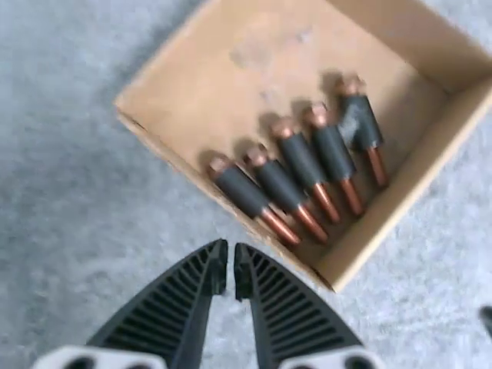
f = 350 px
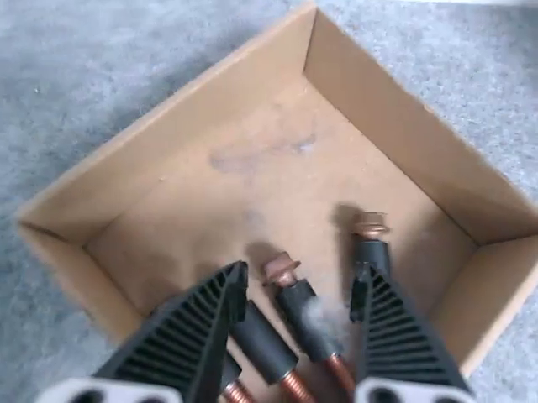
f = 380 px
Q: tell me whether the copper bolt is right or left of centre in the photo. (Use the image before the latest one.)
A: right
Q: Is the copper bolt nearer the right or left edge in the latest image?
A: right
